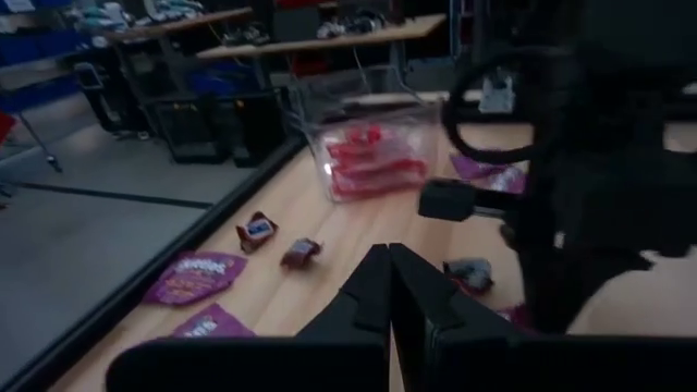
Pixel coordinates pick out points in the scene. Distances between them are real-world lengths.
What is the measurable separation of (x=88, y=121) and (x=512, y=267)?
5000mm

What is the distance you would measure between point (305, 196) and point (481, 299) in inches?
10.38

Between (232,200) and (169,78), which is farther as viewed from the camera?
(169,78)

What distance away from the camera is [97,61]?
3.203m

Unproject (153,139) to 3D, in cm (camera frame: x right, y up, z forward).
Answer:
(-197.8, 59.1, 350.2)

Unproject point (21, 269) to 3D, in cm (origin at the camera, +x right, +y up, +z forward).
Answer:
(-178.5, -38.2, 189.1)

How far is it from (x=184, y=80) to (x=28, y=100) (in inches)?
77.16

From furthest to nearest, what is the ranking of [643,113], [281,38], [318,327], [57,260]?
[281,38], [57,260], [643,113], [318,327]

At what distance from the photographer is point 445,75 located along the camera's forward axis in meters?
3.330

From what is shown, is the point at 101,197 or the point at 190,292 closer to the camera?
the point at 190,292

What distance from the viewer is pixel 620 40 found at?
0.419 feet

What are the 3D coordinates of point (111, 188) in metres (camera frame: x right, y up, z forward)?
(-1.806, 0.077, 2.638)

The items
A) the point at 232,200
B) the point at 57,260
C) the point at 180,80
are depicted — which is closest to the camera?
the point at 232,200

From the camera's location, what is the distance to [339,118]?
67.6 centimetres

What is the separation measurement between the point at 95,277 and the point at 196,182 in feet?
3.120

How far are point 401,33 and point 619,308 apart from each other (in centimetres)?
220.3

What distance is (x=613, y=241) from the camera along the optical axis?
5.82 inches

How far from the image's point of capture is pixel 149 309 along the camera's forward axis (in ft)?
1.089

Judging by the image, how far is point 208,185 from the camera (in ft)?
7.997

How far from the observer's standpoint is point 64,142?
3.820 meters

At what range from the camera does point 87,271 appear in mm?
1779

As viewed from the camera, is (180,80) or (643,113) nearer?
(643,113)

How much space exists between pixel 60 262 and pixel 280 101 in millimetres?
1548
